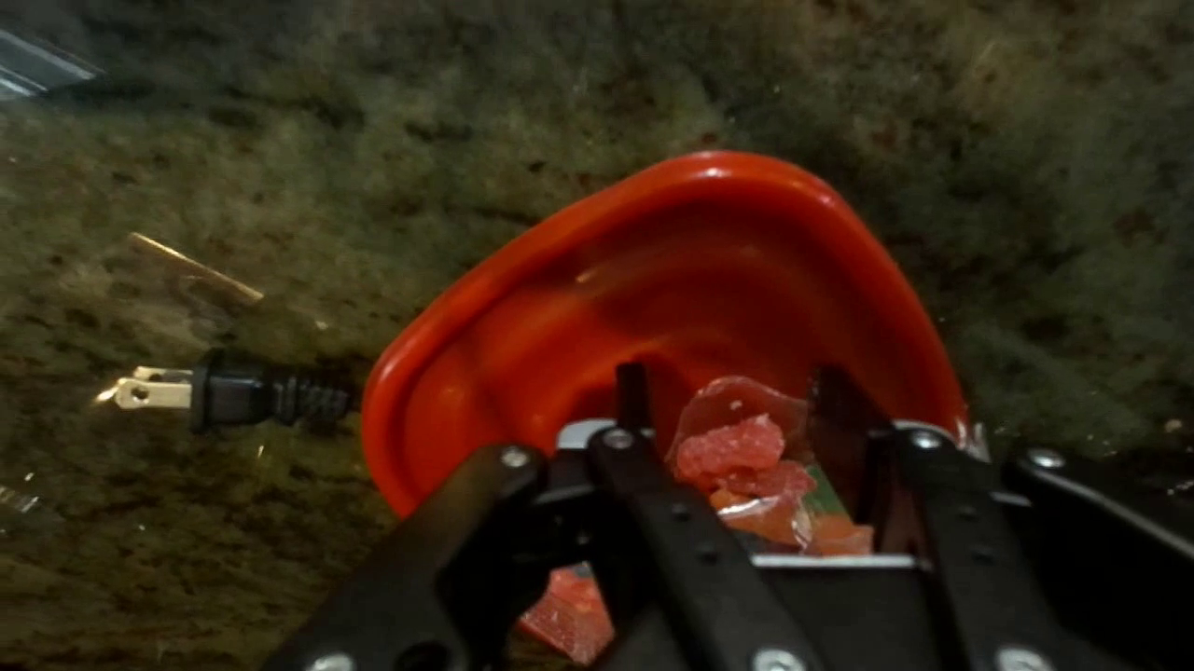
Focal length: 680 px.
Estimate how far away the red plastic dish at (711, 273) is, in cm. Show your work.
Real span ≈ 13.5 cm
Edges: (379, 360), (905, 280)
Span in the image = √((905 - 379)² + (360 - 280)²) = 532 px
Depth = focal length · real span / span in the image = 680 · 13.5 / 532 = 17.3 cm
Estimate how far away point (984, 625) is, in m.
0.07
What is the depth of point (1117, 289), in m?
0.18
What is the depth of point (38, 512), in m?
0.22
